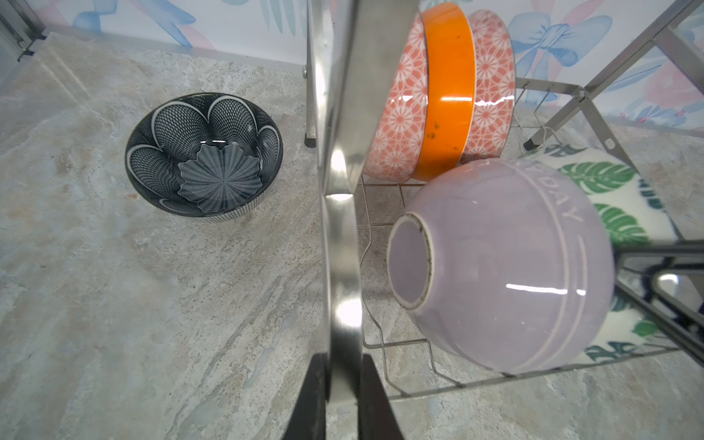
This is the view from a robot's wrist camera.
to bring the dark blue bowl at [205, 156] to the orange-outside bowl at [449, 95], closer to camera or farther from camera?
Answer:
Closer
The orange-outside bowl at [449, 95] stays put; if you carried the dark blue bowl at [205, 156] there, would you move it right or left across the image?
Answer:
Right
